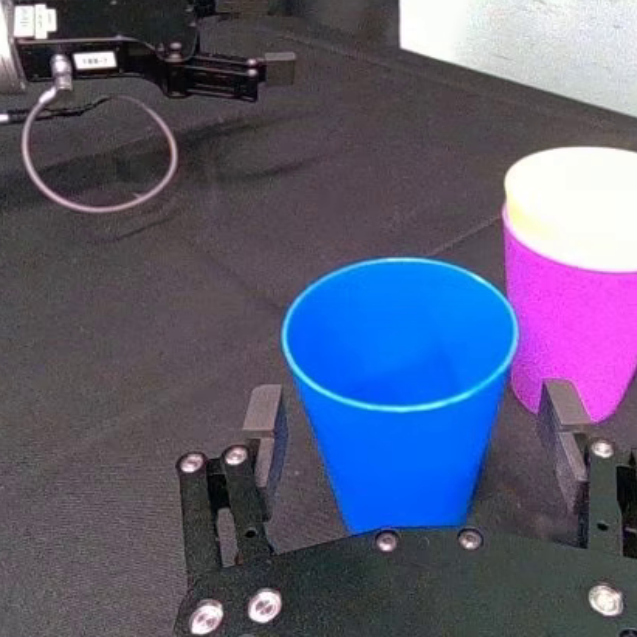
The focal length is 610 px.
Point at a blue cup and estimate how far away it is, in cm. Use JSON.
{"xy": [400, 343], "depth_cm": 20.6}
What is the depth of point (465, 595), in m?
0.097
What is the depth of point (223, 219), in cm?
38.2
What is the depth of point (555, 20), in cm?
82.3
